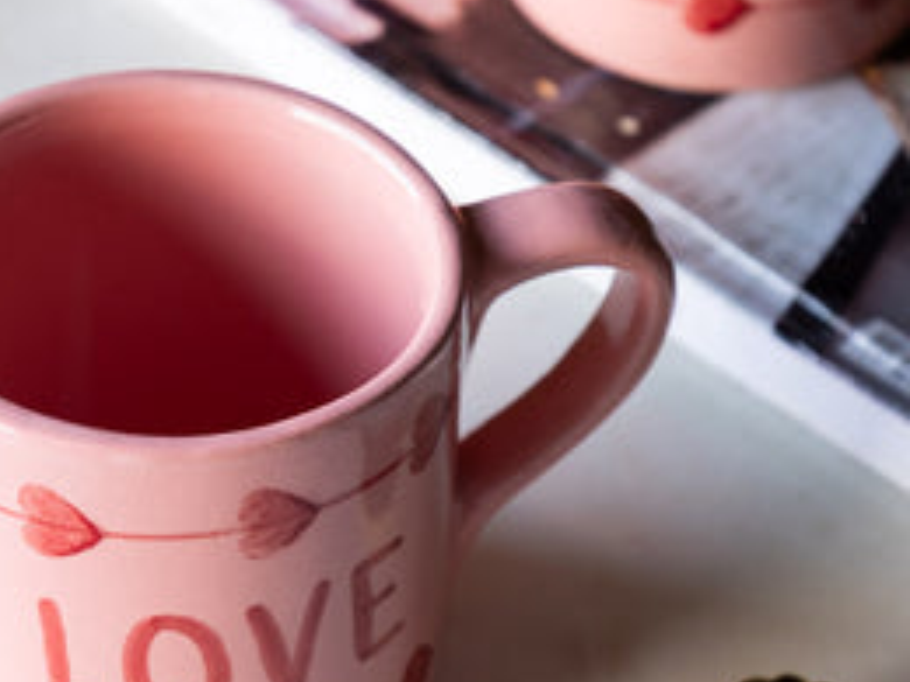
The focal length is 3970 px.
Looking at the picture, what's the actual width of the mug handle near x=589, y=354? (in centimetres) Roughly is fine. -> 3 centimetres.
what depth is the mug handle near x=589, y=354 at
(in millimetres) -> 642 millimetres.
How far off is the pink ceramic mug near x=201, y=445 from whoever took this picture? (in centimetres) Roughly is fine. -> 56 centimetres.
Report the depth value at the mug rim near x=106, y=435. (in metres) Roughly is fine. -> 0.57 metres.
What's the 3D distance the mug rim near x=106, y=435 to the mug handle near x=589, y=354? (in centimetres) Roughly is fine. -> 10 centimetres.
